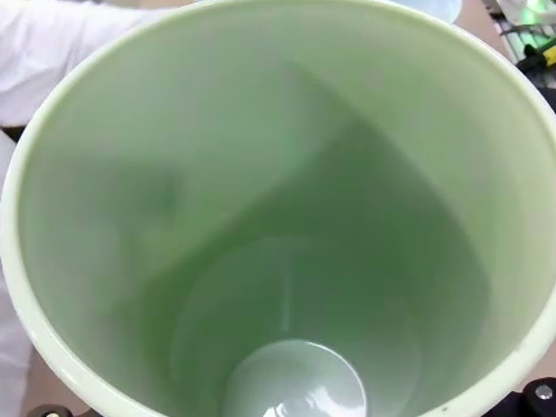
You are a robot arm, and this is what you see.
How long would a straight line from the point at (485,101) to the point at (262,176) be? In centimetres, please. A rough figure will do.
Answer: 8 cm
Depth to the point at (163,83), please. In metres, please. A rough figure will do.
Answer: 0.12 m
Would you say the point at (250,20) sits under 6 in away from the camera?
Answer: Yes
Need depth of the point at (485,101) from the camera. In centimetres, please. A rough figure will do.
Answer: 10 cm
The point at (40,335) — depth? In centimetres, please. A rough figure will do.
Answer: 7 cm
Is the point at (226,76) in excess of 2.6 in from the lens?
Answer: Yes
